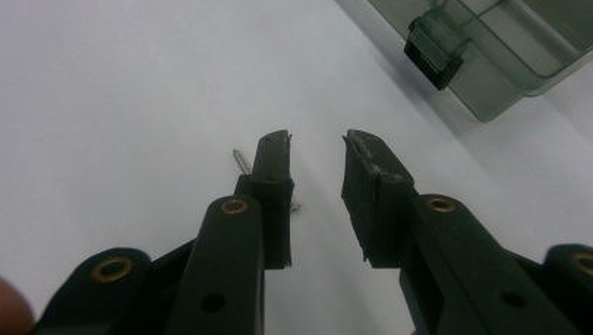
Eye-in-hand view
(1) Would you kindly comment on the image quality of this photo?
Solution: The image is somewhat soft and grainy, with fairly dim lighting.
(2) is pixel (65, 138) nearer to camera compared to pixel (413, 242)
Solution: No.
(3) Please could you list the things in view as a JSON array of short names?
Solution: ["black gripper fingers", "screw", "clear plastic box with dark latch", "pale surface"]
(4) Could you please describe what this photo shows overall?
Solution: Two black gripper fingers reach in over a plain, pale surface, with an open gap between their tips. A small screw lies on the surface, partly hidden behind the left finger. Part of a clear plastic box with a dark latch is visible at the upper right.
